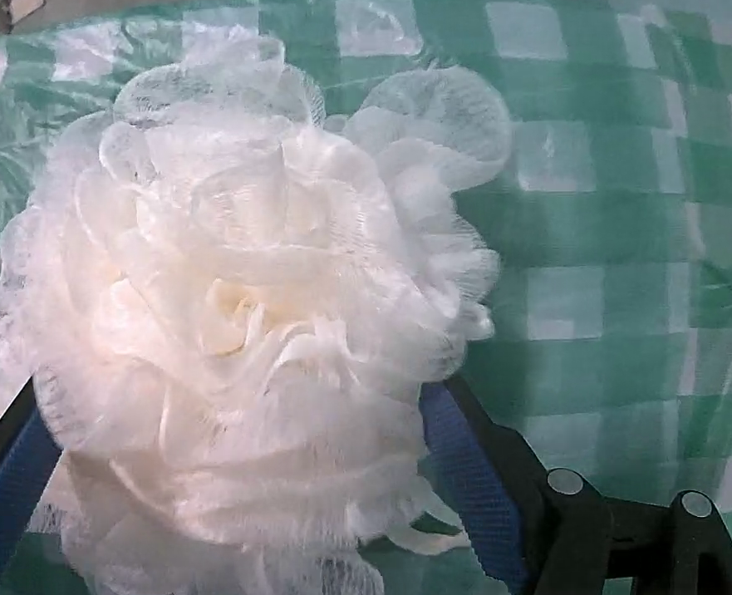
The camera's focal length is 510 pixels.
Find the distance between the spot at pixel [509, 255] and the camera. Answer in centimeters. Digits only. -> 19.9
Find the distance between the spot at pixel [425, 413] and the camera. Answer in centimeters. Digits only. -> 11.0
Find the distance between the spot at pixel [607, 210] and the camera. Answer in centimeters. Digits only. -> 20.0
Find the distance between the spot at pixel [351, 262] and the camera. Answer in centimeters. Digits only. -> 10.1
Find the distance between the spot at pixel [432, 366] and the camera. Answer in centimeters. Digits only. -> 10.8
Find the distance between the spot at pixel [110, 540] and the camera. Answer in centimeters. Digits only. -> 10.8
